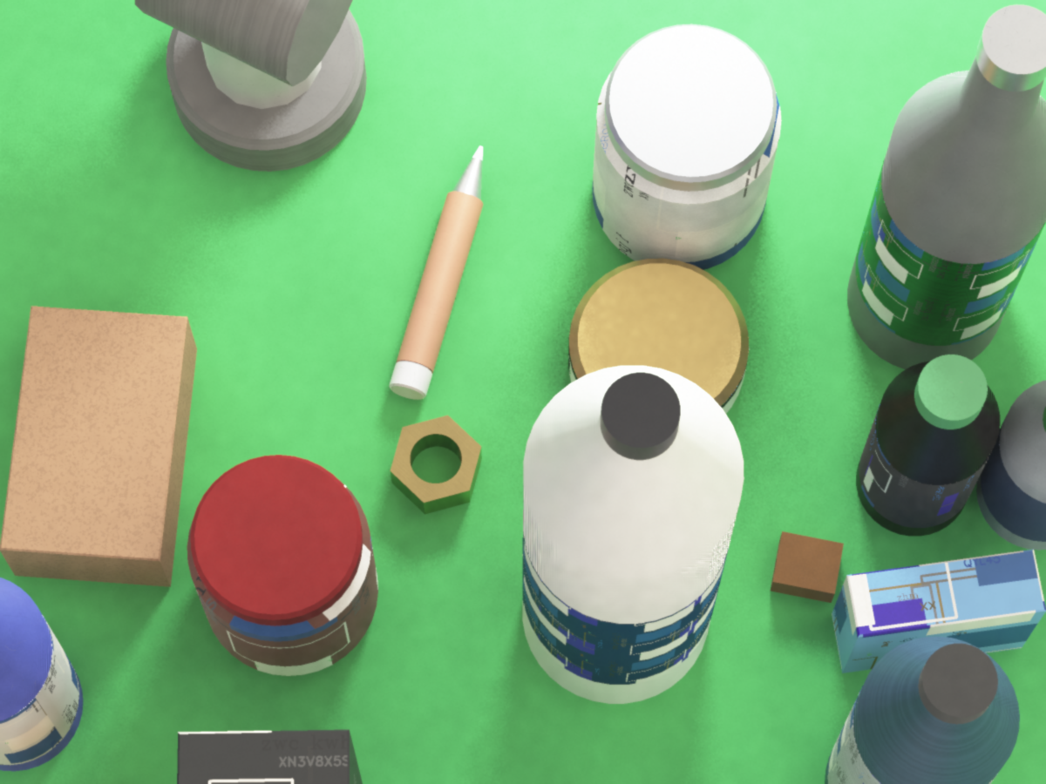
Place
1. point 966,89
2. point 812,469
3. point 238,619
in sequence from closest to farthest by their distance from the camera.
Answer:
point 966,89, point 238,619, point 812,469

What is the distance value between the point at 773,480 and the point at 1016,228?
0.702 ft

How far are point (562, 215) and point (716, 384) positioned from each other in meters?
0.127

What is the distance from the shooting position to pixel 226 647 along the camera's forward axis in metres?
1.450

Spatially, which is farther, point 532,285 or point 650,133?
point 532,285

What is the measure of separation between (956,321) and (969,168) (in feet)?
0.484

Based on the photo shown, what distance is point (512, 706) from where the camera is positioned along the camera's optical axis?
57.20 inches

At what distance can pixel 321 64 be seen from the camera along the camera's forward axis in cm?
151.6

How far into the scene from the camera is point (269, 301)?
151.5 cm

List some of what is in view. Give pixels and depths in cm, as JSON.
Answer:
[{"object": "bottle", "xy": [957, 202], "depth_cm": 131.6}, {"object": "block", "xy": [806, 567], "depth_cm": 145.6}]

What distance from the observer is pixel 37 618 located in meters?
1.340

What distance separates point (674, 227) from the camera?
145.7 cm

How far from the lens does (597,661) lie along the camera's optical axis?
54.22 inches

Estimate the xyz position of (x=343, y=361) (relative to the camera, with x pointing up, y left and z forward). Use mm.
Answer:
(15, 86, 1505)

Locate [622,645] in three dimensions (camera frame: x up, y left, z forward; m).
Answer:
(-0.109, -0.043, 1.344)

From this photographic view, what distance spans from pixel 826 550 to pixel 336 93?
0.322 m

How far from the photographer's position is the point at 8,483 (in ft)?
4.713

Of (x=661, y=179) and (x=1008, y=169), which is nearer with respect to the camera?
(x=1008, y=169)
